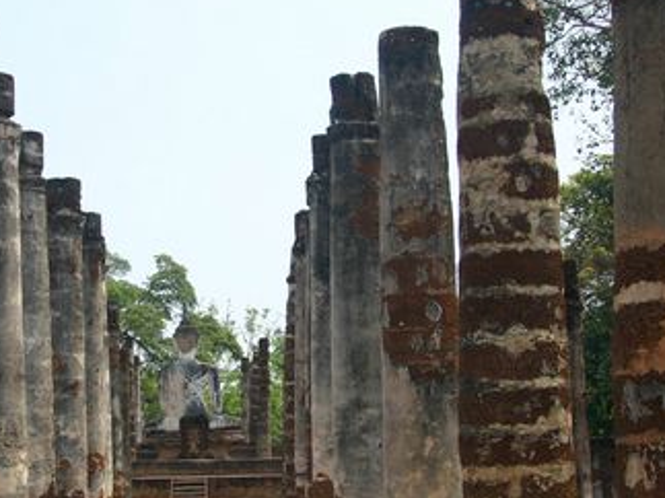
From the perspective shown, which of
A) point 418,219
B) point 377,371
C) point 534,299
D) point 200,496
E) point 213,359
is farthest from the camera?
point 213,359

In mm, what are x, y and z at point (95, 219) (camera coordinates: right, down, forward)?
(-4551, -578, 28201)

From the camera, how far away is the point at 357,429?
16.7m

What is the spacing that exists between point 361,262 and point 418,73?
14.0ft

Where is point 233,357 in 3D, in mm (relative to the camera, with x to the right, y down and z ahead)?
(-4728, 5171, 70489)

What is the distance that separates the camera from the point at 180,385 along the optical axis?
48598 mm

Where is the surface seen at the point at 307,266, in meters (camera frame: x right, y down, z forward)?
(-0.44, 0.31, 25.71)

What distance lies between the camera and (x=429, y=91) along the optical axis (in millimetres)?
12997

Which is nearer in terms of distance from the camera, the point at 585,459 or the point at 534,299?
the point at 534,299

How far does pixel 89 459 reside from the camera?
23494mm

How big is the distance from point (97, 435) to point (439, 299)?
12.5 metres

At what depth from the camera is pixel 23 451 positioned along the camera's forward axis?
52.1 ft

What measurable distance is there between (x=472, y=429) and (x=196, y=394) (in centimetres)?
3973

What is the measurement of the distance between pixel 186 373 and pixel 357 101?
32.6 metres

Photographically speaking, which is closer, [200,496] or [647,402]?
[647,402]

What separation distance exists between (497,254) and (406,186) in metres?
3.57

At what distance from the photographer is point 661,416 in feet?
21.5

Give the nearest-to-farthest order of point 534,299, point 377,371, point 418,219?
point 534,299
point 418,219
point 377,371

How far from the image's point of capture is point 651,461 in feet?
21.5

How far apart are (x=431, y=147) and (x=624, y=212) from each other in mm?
6027

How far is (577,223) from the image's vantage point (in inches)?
953

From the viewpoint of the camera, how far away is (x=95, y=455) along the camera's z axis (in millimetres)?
23937

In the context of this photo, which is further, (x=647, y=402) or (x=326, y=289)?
(x=326, y=289)
